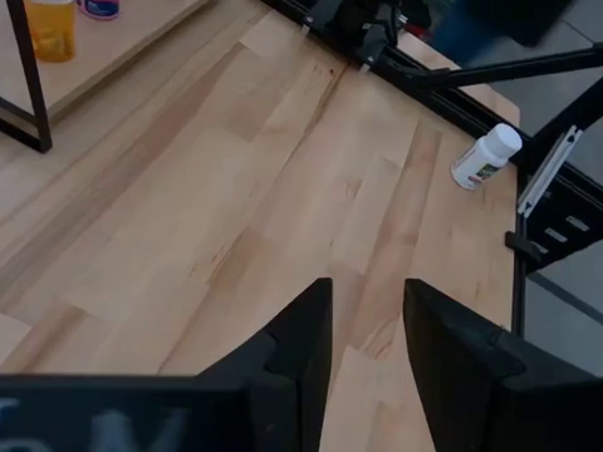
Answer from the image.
What's the camera depth reading for the spot at pixel (574, 305), in centimetres? Answer: 180.9 centimetres
Find the depth of the spot at pixel (450, 59). Answer in centimetres. Answer: 76.7 centimetres
depth of the spot at pixel (260, 209)
Answer in centimetres. Answer: 43.3 centimetres
Is the spot at pixel (504, 113) located more distant from the camera compared to the spot at pixel (416, 70)? Return a boolean. Answer: True
For this image, is the camera closer to the spot at pixel (554, 261) or not, when compared with the spot at pixel (339, 327)? Return a boolean. Answer: False
What's the spatial distance between the spot at pixel (450, 59) and the spot at pixel (260, 209), in centimetres? Answer: 56.0 centimetres
Find the distance between the spot at pixel (416, 70) and the spot at pixel (554, 261). Answer in centimetres. Answer: 46.6 centimetres
What's the as-the-crow-flies distance from the spot at pixel (574, 305) to the spot at pixel (339, 327), in centimetres? Answer: 191.0 centimetres
